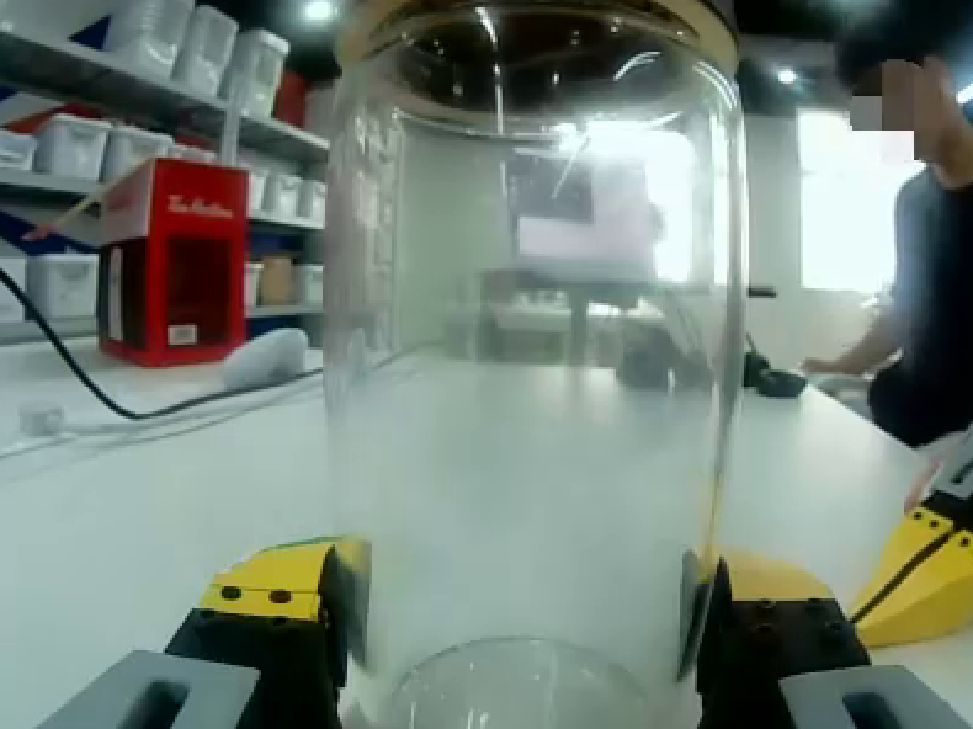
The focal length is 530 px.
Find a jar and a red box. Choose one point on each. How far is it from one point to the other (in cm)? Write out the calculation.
Jar: pixel (535, 237), depth ≈ 6.8 cm
Red box: pixel (176, 217), depth ≈ 53.8 cm
Offset in the image plane ≈ 43.0 cm
Depth offset = 53.8 - 6.8 = 47.0 cm
Straight-line distance = sqrt(offset in the image plane^2 + depth offset^2) = sqrt(43.0^2 + 47.0^2) = 63.7 cm
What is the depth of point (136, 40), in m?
1.408
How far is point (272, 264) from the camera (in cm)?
238.6
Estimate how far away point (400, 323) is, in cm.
7.2
